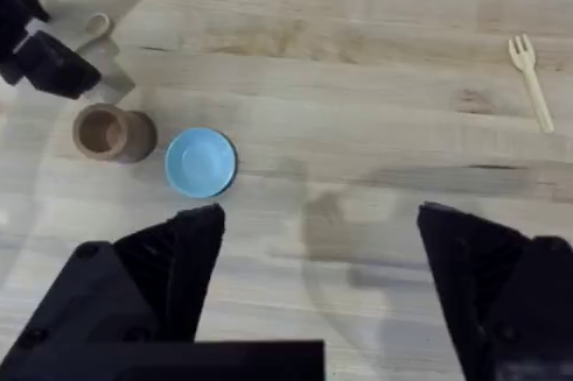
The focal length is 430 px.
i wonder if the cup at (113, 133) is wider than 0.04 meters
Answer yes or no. yes
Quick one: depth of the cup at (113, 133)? 18.6 inches
